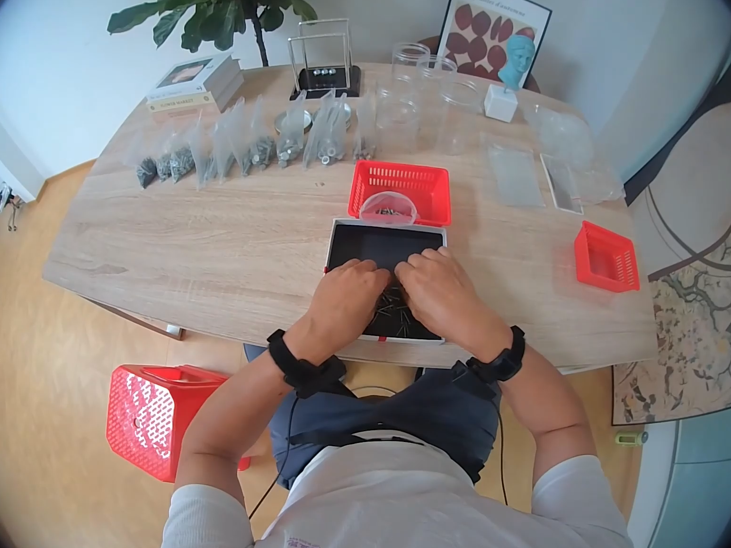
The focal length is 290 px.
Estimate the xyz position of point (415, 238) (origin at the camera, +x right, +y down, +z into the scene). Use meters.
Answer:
(0.079, -0.055, 0.450)

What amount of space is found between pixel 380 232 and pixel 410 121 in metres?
0.269

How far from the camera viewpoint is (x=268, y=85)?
64.8cm

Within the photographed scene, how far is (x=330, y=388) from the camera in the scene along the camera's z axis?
20.40 inches

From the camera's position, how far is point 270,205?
49.9 centimetres

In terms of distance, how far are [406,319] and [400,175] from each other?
0.809 feet

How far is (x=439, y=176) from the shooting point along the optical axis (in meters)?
0.462

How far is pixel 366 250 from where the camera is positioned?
454mm

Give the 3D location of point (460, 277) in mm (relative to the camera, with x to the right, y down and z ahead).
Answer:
(116, 4, 346)

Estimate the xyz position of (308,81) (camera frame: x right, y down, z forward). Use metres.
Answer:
(-0.149, -0.508, 0.637)

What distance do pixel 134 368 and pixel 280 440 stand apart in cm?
57.1

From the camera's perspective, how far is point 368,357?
15.64 inches

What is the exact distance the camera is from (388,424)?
0.469 meters

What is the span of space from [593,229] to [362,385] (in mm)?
912

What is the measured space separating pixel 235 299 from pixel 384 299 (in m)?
0.237

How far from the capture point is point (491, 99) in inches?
21.46

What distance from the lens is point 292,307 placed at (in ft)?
1.411

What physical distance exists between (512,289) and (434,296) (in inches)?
7.52
